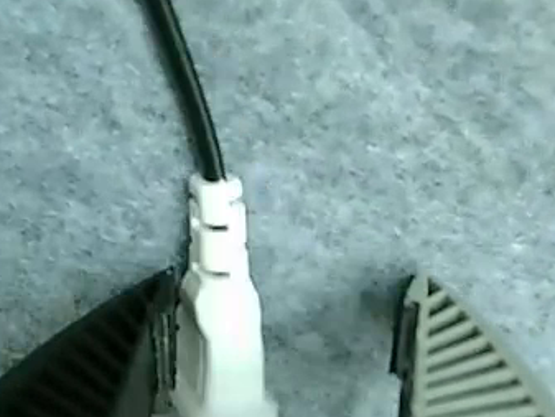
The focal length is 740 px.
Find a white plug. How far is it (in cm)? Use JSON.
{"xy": [221, 399], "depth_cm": 12.0}
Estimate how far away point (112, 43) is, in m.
0.11
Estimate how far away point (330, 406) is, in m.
0.14
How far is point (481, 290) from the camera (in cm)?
12.7
